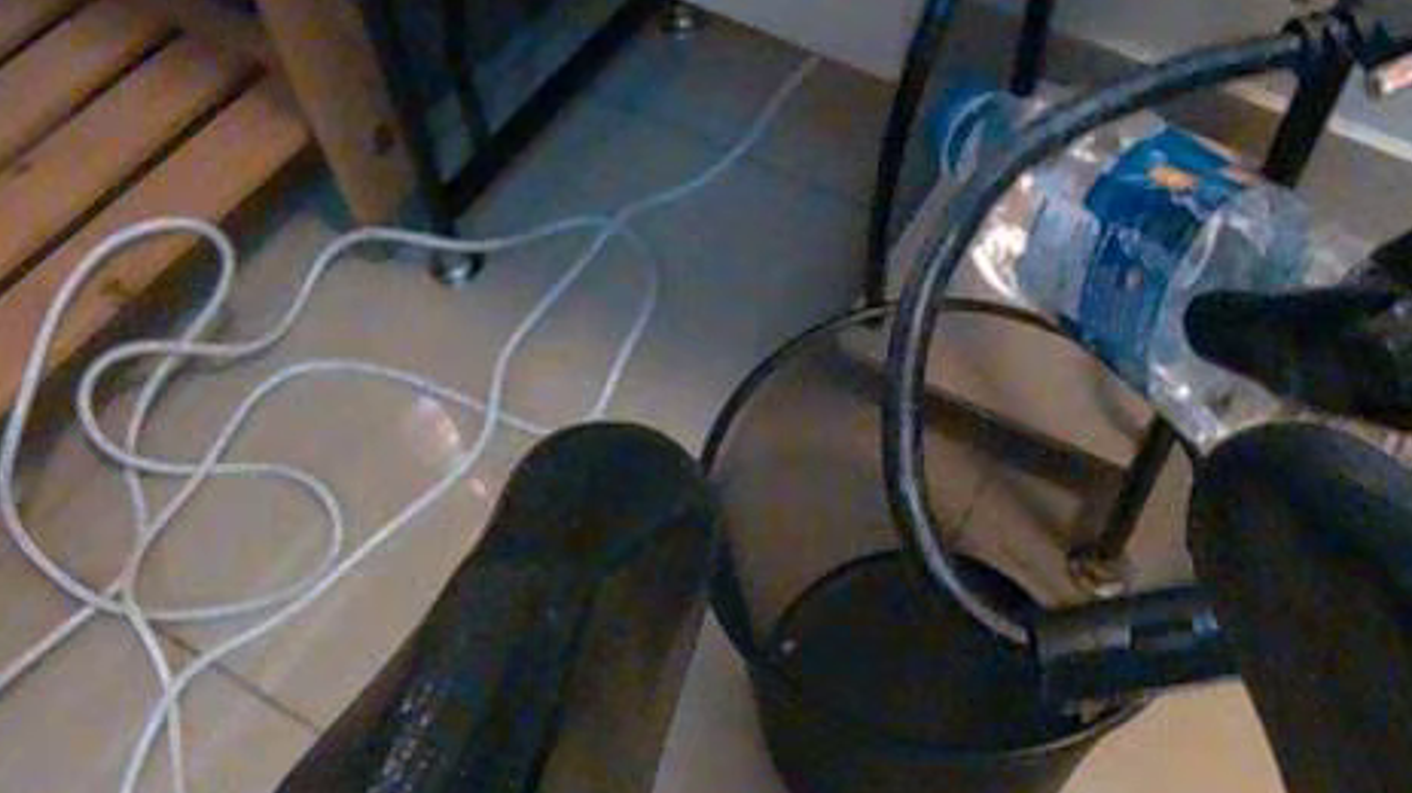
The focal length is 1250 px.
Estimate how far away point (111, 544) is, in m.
0.81
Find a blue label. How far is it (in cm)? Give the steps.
Pixel: (1172, 181)
Opposite edges: (1089, 346), (1192, 139)
Apparent span = sqrt((1192 - 1089)^2 + (346 - 139)^2) = 231 px
True span ≈ 5.3 cm
Distance = focal length * true span / apparent span = 1250 * 5.3 / 231 = 28.7 cm
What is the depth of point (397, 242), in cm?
94.7
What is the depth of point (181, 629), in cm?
78.6
